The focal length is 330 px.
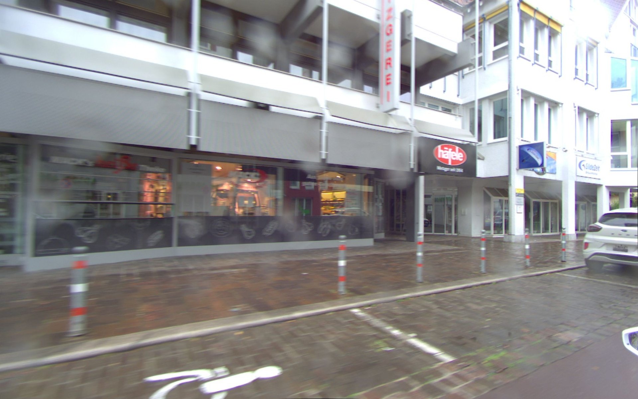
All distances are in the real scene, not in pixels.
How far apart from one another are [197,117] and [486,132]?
13652mm

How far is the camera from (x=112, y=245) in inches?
292

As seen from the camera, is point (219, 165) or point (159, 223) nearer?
point (159, 223)

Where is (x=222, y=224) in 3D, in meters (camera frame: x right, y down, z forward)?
(-2.75, 0.61, 9.09)

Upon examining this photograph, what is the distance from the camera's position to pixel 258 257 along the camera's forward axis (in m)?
8.11

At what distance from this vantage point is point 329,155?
8.06 meters

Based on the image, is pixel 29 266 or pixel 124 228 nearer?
pixel 29 266

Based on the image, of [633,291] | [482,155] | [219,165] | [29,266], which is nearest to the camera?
[29,266]

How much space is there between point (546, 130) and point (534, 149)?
4139 mm

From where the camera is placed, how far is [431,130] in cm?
983

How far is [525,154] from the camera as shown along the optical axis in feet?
45.6

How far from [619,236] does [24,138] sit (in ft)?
43.1

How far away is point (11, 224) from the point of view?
23.2 ft

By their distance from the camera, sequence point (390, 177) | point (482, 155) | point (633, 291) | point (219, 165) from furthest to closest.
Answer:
point (390, 177)
point (482, 155)
point (219, 165)
point (633, 291)

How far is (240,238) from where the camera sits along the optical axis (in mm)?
9333

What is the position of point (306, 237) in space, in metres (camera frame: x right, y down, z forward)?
(-0.47, 1.11, 10.45)

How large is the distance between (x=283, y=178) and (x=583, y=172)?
16.6m

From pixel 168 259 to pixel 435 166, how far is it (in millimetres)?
7746

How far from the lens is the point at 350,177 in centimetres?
1184

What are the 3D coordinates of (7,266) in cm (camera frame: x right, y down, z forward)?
(-628, 124, 655)

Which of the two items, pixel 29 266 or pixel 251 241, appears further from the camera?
pixel 251 241

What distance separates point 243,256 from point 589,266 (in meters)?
8.44

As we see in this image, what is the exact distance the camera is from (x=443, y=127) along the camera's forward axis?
1039 cm
